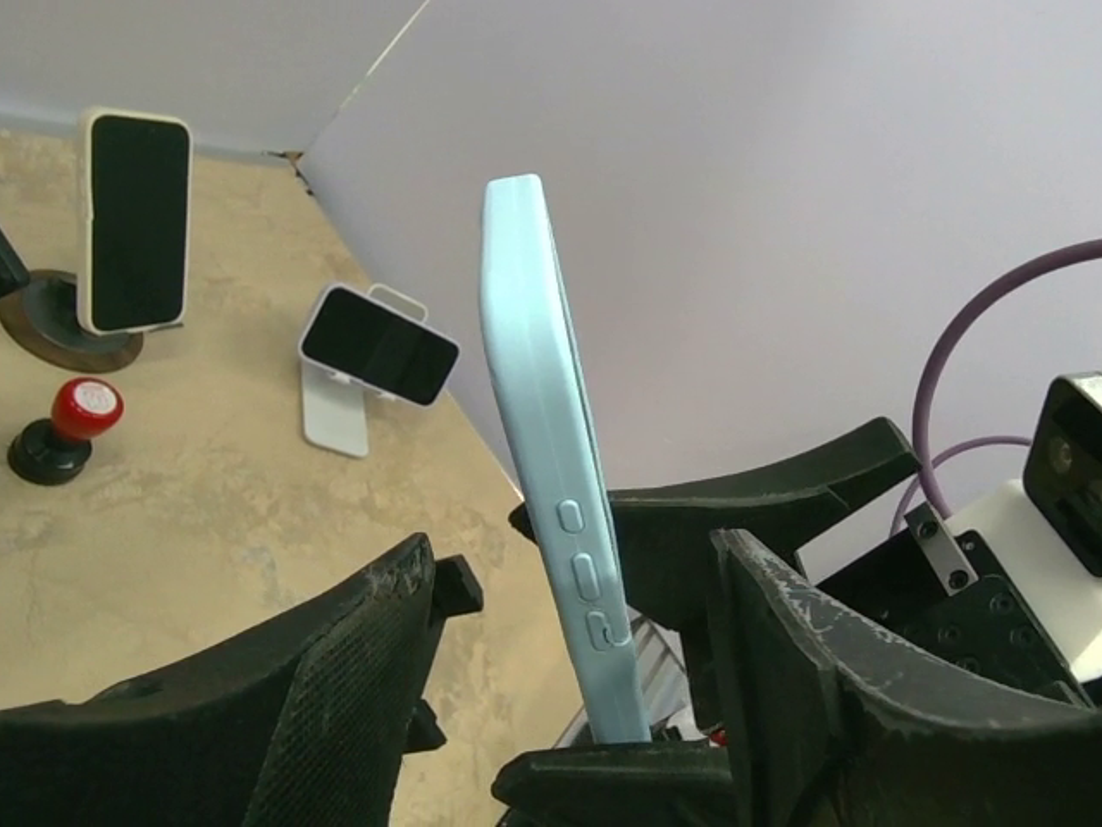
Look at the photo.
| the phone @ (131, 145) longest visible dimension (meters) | 0.149 |
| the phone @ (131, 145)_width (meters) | 0.069 |
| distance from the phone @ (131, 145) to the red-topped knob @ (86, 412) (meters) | 0.178 |
